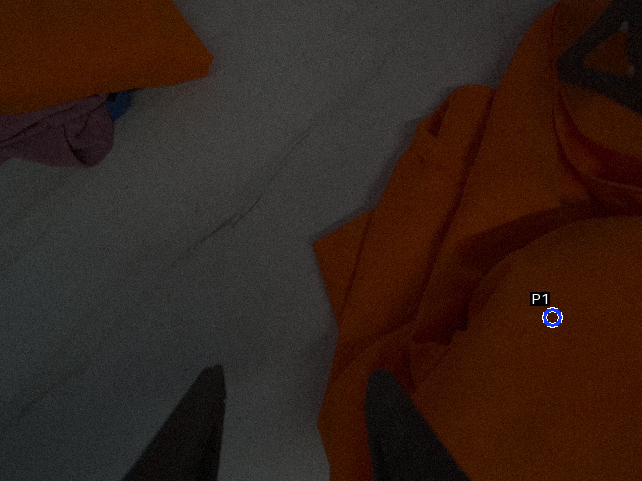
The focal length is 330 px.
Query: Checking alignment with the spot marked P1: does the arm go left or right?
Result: Right.
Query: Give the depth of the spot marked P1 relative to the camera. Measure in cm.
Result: 14.9 cm.
